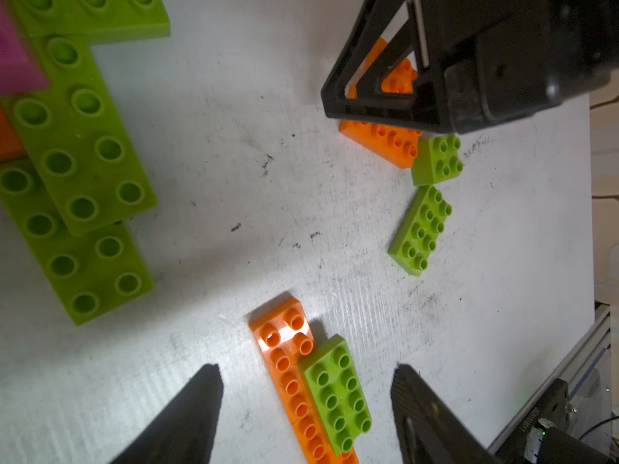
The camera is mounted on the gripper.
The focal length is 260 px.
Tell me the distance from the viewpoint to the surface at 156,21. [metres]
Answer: 0.103 m.
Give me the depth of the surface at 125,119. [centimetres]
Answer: 11.6 cm.
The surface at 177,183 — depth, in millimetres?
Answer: 127 mm.
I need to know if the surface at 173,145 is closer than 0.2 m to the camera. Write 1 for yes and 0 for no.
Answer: 1
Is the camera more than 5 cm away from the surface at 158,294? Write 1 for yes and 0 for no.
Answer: 1
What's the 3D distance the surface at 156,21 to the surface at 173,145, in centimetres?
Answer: 4.6 cm.
